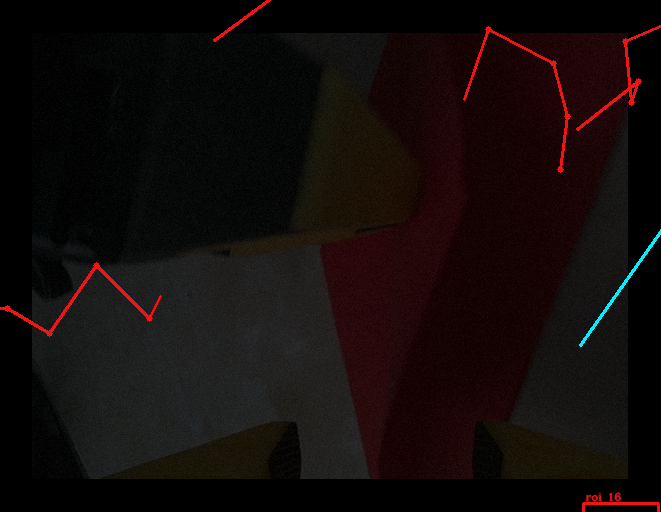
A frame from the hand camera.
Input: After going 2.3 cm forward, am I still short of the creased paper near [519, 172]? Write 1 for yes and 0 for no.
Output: 1
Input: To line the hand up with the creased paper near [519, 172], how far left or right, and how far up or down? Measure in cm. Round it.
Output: right by 4, then up by 4
